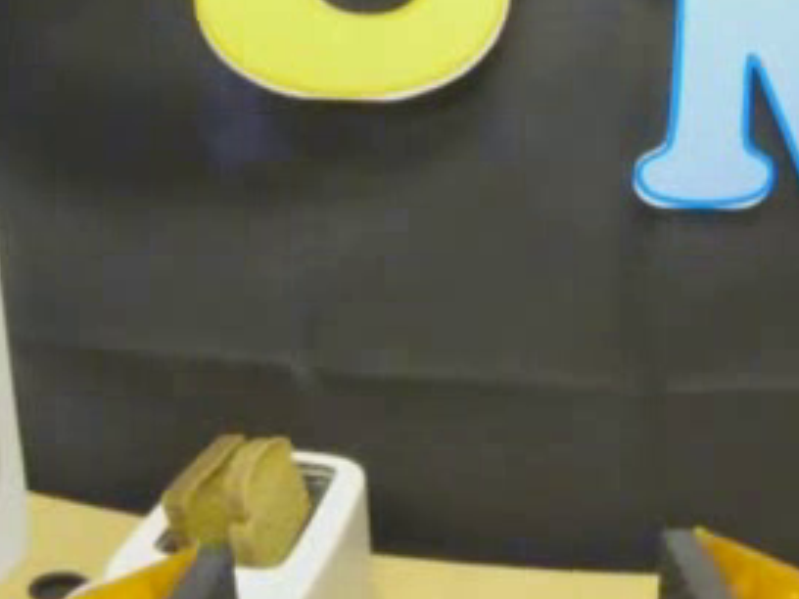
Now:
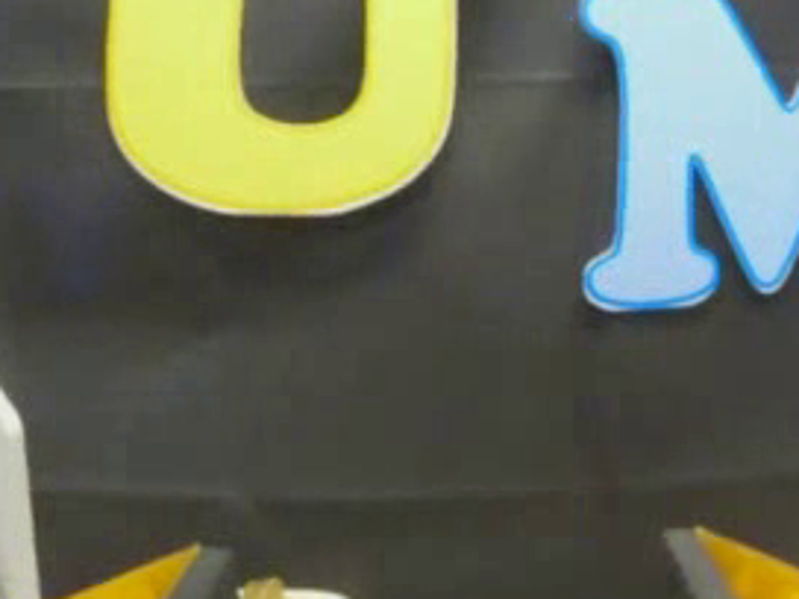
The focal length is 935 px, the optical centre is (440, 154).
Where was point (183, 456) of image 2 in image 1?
[249, 325]
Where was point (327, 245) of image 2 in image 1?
[390, 130]
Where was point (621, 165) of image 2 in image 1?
[676, 62]
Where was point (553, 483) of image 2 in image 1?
[596, 376]
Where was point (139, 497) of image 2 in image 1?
[206, 361]
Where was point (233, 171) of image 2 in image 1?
[305, 58]
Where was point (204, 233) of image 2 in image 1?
[279, 116]
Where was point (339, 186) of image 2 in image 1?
[401, 73]
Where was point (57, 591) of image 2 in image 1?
[139, 445]
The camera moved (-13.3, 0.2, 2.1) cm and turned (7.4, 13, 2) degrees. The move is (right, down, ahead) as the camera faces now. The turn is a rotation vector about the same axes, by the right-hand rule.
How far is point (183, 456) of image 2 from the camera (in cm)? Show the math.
Same point in image 1: (249, 325)
Lens distortion: too large to triangulate
Estimated depth ≈ 77.1 cm
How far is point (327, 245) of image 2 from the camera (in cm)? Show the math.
Same point in image 1: (390, 130)
Lens distortion: too large to triangulate
Estimated depth ≈ 78.3 cm
